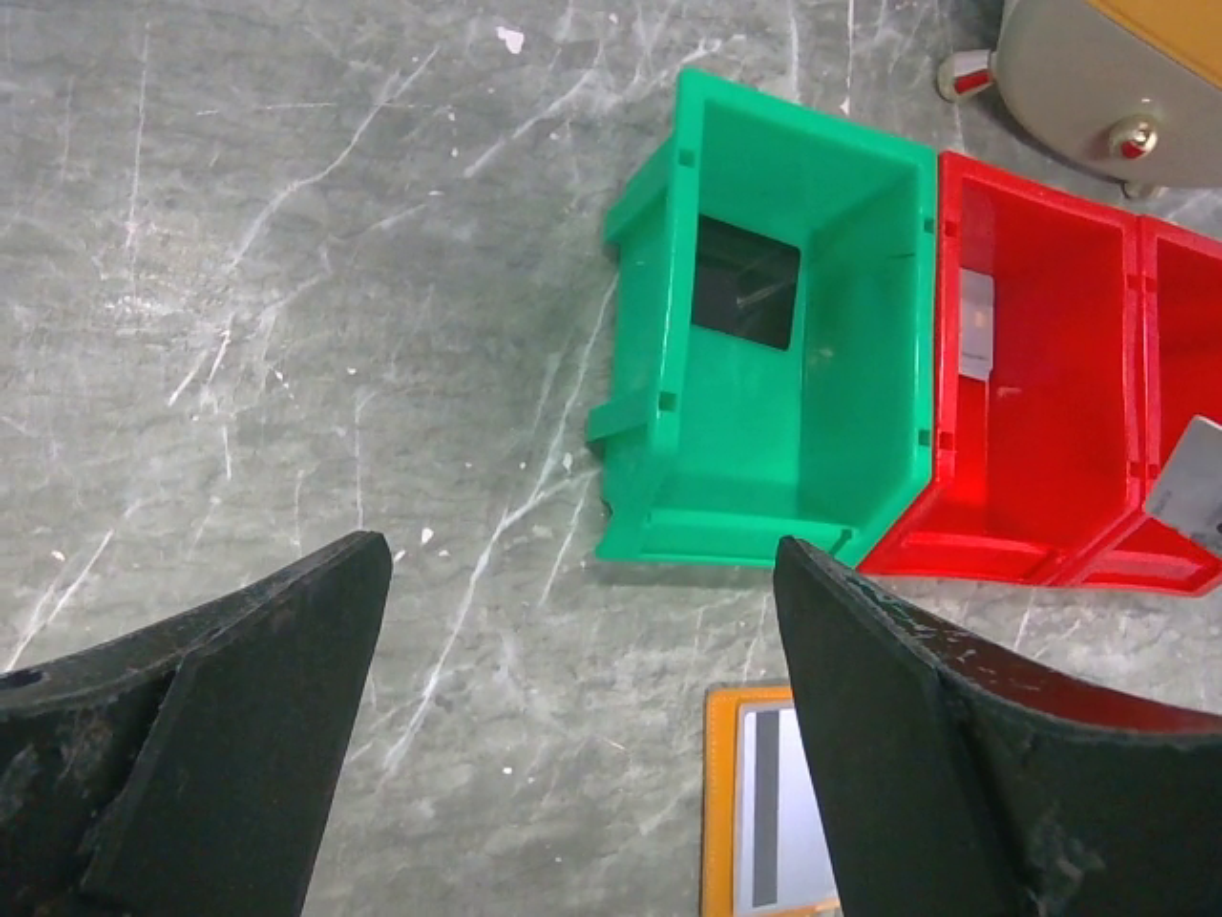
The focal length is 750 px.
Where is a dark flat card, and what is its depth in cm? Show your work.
Location: (745, 285)
Opposite edges: (738, 336), (750, 233)
Size in pixels = √((750 − 738)² + (336 − 233)²) = 104 px
Actual size ≈ 5.1 cm
Depth = focal length × actual size / size in pixels = 750 × 5.1 / 104 = 36.8 cm
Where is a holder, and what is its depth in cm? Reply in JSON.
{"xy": [724, 805], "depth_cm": 33.3}
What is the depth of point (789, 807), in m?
0.34
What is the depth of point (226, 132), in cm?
28.8
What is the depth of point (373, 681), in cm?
29.1
